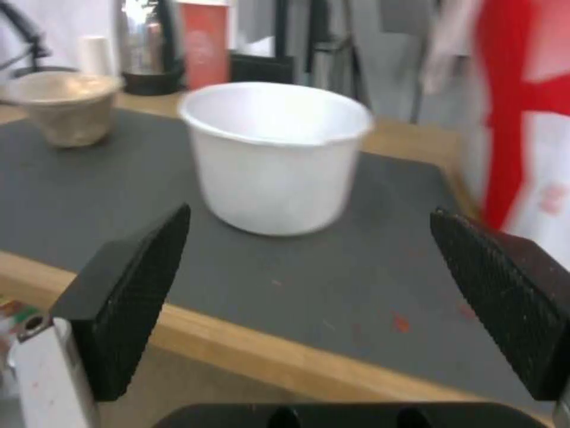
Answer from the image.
> Where in the image do you see a white bowl, and how far from the camera (in cm)?
x=276, y=160, 27.2 centimetres
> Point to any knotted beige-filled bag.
No knotted beige-filled bag in this image
